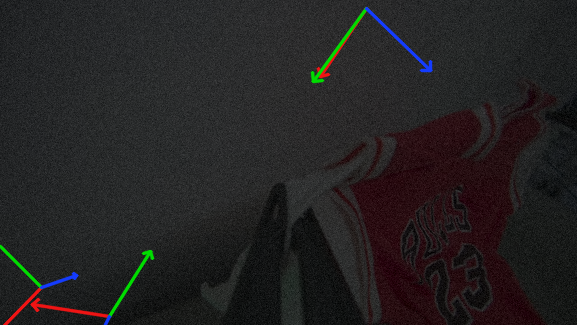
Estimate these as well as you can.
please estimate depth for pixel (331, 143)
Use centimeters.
31.6
